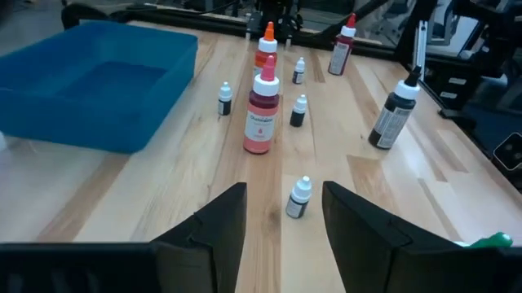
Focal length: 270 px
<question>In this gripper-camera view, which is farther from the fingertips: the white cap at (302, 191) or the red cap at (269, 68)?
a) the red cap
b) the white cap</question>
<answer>a</answer>
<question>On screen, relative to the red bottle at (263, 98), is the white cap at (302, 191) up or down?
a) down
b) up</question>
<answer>a</answer>
